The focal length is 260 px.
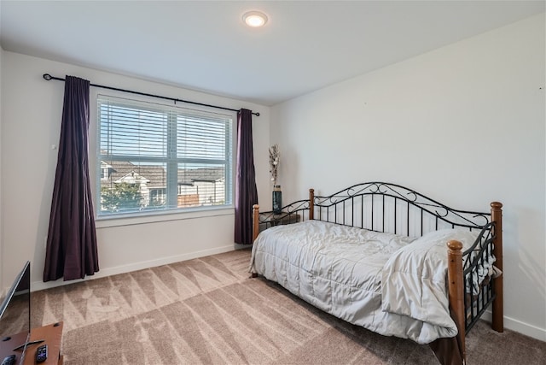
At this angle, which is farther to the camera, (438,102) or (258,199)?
(258,199)

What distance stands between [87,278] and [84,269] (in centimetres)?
21

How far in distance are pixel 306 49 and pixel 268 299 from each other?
233 centimetres

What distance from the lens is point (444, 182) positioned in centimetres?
236

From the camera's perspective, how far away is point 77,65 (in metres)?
2.77

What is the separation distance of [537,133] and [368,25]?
145 cm

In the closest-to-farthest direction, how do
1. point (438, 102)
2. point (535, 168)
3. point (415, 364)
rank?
point (415, 364) < point (535, 168) < point (438, 102)

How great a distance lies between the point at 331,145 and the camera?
338cm

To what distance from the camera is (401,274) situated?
157 centimetres

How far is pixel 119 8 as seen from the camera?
1823 millimetres

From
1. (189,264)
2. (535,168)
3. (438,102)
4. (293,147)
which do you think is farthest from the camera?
(293,147)

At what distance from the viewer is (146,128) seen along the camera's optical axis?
327 centimetres

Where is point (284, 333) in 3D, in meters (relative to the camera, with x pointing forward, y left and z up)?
(1.91, -0.08, -1.11)

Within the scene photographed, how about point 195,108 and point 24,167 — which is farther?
point 195,108

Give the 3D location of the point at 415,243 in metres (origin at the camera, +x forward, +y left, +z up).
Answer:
(1.82, -0.99, -0.42)

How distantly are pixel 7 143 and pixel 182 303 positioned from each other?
2.24 metres

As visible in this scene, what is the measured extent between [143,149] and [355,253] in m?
2.73

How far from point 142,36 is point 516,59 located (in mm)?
2955

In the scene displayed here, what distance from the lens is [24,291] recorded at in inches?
50.6

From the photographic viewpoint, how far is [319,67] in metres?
2.79

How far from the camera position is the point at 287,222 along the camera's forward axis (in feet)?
12.3

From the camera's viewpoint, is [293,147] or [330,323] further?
[293,147]

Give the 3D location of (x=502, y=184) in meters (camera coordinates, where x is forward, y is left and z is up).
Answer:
(2.04, -1.78, -0.01)
